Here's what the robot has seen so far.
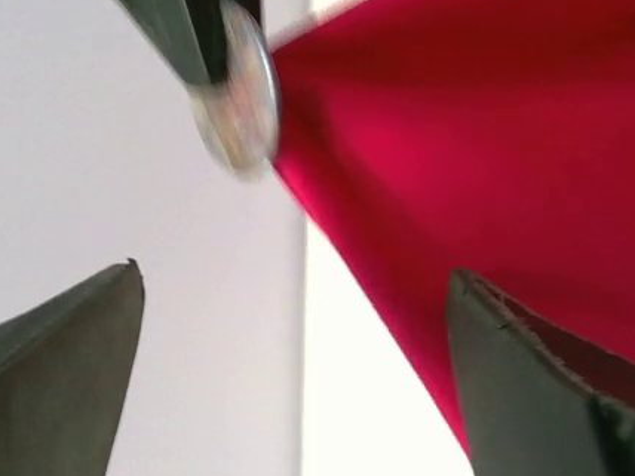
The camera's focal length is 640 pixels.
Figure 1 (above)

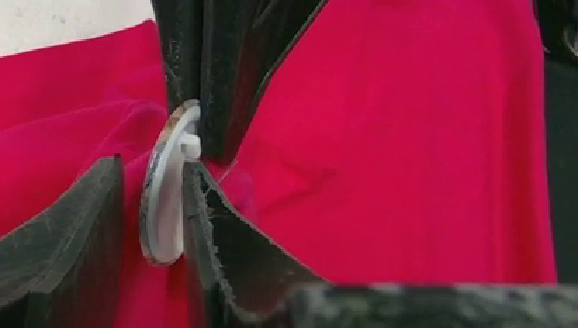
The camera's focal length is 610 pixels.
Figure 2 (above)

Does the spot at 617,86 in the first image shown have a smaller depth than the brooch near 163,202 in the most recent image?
no
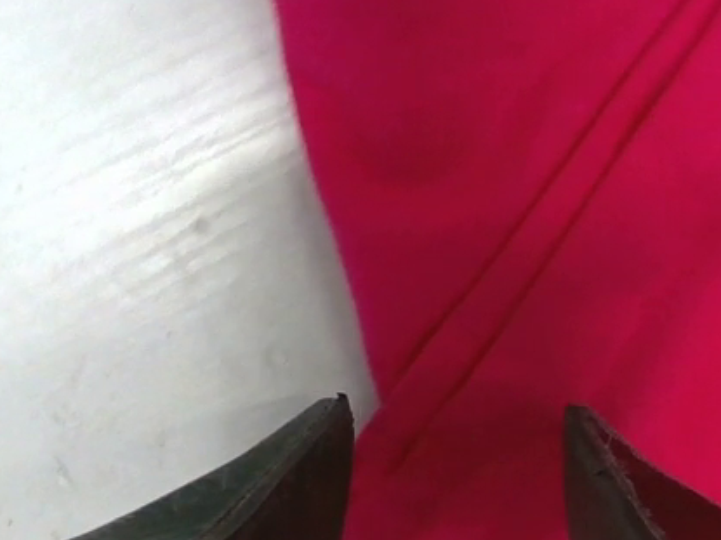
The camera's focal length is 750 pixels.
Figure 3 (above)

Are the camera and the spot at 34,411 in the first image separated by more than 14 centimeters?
no
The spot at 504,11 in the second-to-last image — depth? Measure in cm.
45.3 centimeters
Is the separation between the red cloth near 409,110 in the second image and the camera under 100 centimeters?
yes
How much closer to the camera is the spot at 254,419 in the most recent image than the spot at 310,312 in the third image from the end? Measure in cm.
47.8 centimeters
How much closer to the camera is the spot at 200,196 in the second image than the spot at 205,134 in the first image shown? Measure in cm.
5.3 centimeters
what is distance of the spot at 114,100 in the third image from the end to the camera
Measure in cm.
59.9 centimeters
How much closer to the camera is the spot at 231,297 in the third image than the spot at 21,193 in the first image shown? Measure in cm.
41.6 centimeters
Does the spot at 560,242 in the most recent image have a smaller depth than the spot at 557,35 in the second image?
yes
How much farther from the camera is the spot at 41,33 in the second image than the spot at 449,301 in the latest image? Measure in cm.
17.0 centimeters
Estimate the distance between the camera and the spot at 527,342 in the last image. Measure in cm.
15.0 centimeters
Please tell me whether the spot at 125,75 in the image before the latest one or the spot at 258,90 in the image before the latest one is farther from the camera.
the spot at 125,75 in the image before the latest one
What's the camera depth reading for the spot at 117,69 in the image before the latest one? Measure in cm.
32.2 centimeters
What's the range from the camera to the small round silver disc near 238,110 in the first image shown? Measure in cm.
15.6 centimeters
